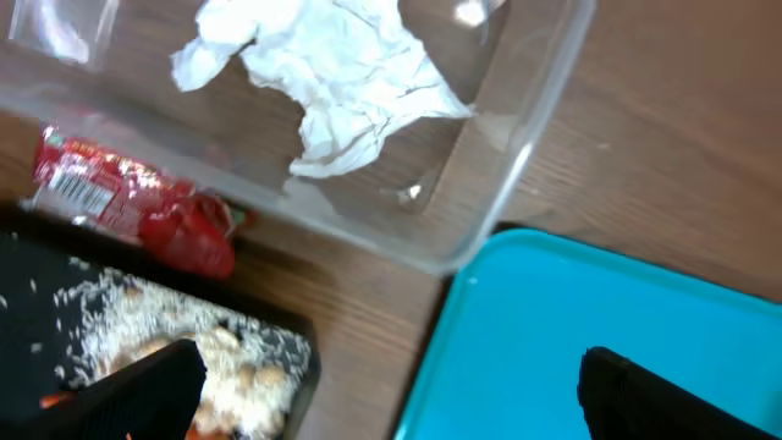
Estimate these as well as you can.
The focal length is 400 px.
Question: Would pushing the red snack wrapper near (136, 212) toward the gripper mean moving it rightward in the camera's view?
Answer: yes

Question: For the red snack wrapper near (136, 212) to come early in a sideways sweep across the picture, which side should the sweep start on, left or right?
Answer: left

